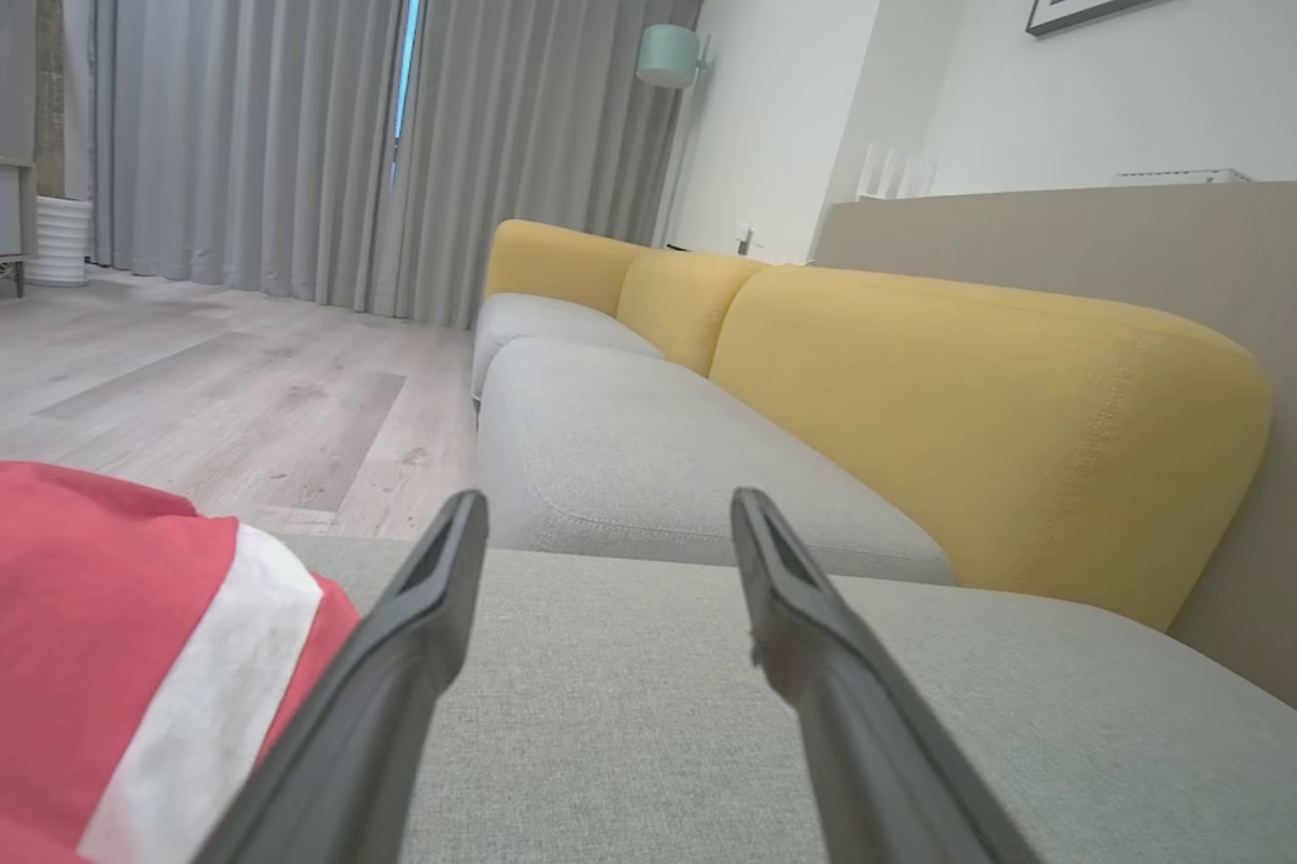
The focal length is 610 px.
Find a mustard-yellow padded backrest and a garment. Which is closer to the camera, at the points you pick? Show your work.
Mustard-yellow padded backrest: at (1050, 418), depth: about 72.4 cm
Garment: at (71, 637), depth: about 16.3 cm
Comparison: 16.3 < 72.4
Closer: garment
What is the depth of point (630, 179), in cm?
345.5
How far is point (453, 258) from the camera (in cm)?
341.3
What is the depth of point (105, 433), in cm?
130.6
